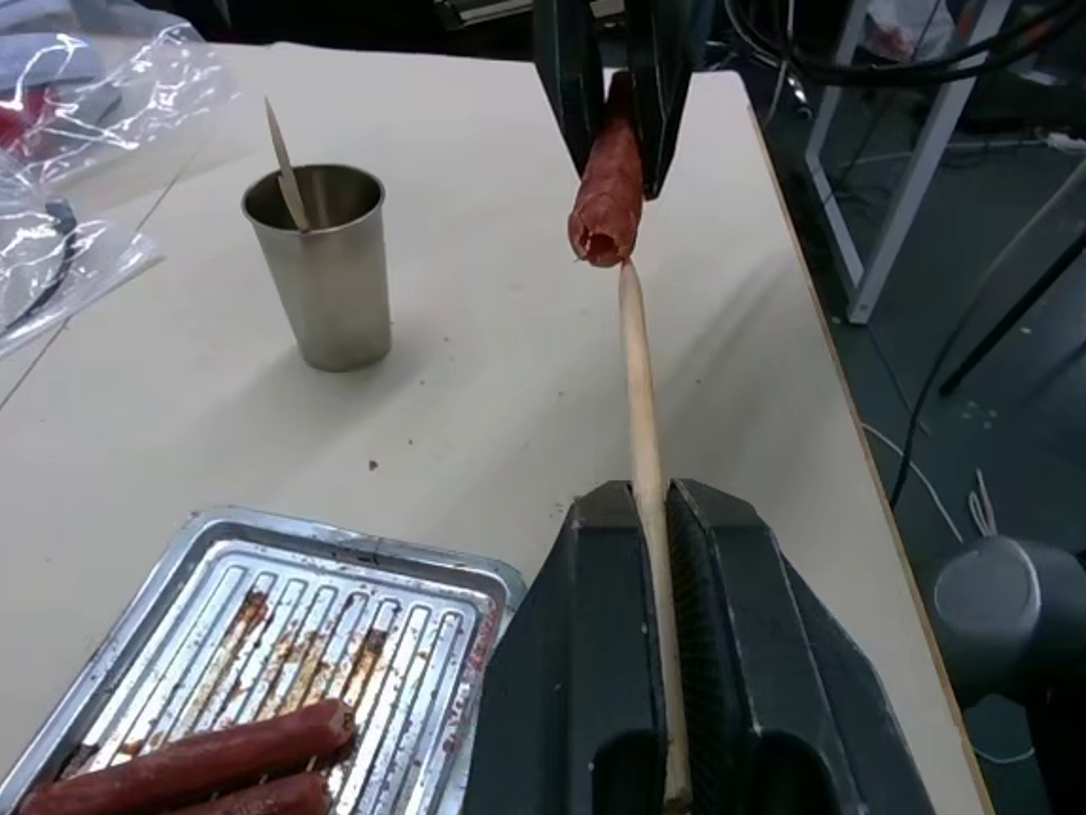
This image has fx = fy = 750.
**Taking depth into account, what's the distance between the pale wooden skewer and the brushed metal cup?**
286 mm

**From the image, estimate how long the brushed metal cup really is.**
99 mm

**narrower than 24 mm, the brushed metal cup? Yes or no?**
No

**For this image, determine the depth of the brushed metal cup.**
339 mm

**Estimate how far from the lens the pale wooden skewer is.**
100 mm

